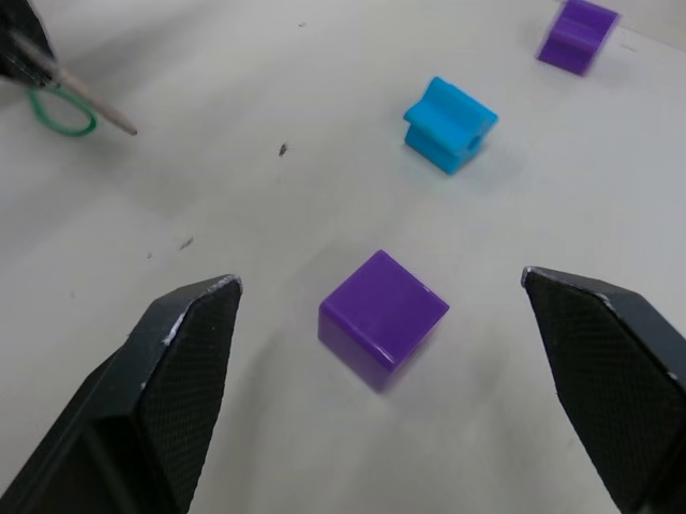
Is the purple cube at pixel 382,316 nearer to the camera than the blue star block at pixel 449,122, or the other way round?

purple cube

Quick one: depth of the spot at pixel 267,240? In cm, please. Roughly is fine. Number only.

16

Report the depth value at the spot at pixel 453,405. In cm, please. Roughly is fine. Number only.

13

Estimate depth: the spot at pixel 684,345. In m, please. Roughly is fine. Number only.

0.06

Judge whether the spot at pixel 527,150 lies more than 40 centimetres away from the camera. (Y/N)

N

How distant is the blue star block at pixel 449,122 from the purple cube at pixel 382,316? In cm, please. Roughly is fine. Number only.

10

